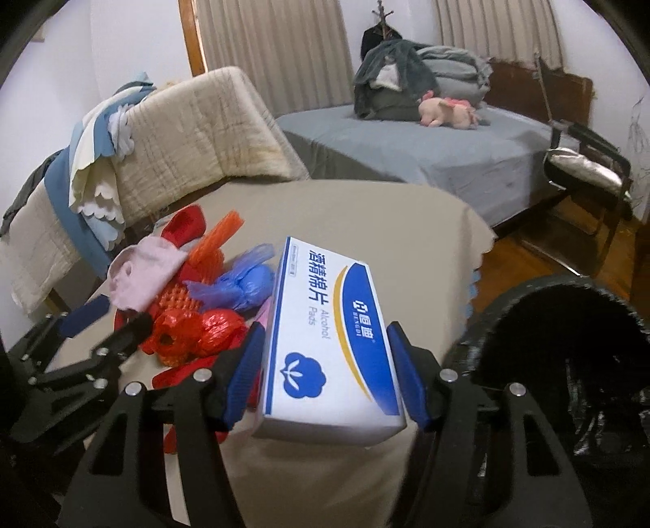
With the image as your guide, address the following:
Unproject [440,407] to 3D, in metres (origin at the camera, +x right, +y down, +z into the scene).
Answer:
(0.037, 0.045, 0.065)

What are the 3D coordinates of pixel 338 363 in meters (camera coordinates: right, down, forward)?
(0.005, 0.039, 0.095)

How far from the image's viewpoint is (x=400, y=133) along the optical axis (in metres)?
0.876

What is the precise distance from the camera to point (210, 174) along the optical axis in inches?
20.51

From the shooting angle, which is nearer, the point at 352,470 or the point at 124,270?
the point at 352,470

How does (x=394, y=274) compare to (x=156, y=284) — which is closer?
(x=156, y=284)

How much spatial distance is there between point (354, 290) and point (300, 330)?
0.044m

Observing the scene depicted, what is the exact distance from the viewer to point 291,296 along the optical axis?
11.4 centimetres

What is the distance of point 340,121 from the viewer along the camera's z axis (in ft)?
4.062

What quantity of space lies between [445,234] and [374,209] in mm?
113

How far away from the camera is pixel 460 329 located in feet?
0.706

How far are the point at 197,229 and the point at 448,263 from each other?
0.981 ft

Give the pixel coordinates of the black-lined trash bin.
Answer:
(569,358)

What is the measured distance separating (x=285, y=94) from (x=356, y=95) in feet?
3.844

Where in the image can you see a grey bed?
[427,150]

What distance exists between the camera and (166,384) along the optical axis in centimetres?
18.4

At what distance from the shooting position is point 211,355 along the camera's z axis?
0.600 feet

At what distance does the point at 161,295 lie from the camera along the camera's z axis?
188 mm

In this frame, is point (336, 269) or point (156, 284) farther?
point (156, 284)
